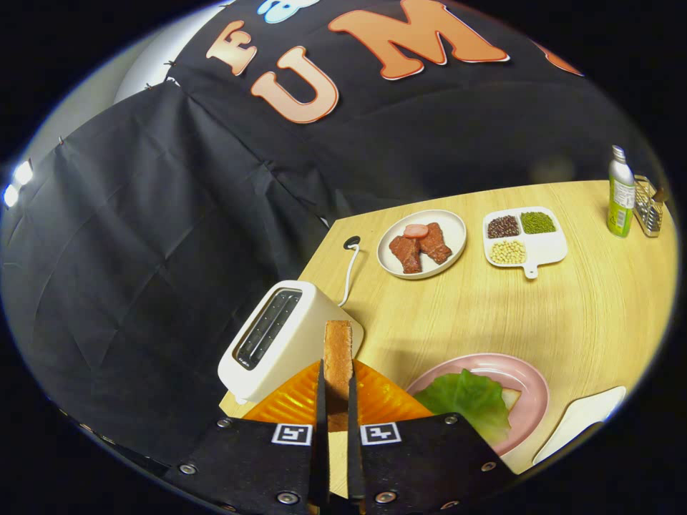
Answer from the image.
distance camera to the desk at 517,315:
11 inches
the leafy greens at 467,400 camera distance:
8 inches
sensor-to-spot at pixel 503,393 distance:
7 inches
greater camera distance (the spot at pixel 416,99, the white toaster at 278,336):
The spot at pixel 416,99
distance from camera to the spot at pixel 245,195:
38 inches
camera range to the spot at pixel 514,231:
14 inches
